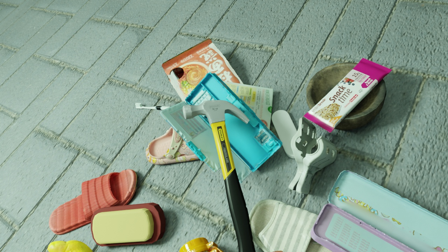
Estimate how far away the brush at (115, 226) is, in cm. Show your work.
Opposite edges: (91, 228), (165, 221)
Actual span across the view ≈ 16.2 cm
Apparent span = √((165 - 91)² + (228 - 221)²) = 74 px
Focal length ≈ 320 px
Depth = focal length · actual span / apparent span = 320 · 16.2 / 74 = 70.1 cm
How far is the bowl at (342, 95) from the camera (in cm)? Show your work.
Opposite edges: (304, 116), (384, 85)
Actual span across the view ≈ 19.2 cm
Apparent span = √((384 - 304)² + (116 - 85)²) = 86 px
Depth = focal length · actual span / apparent span = 320 · 19.2 / 86 = 71.4 cm
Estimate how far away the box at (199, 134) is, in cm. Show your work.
Opposite edges: (189, 93), (258, 168)
Actual span across the view ≈ 22.2 cm
Apparent span = √((258 - 189)² + (168 - 93)²) = 102 px
Depth = focal length · actual span / apparent span = 320 · 22.2 / 102 = 69.6 cm
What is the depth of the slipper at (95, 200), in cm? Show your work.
Opposite edges: (49, 221), (136, 177)
Actual span across the view ≈ 23.8 cm
Apparent span = √((136 - 49)² + (221 - 177)²) = 97 px
Depth = focal length · actual span / apparent span = 320 · 23.8 / 97 = 78.5 cm
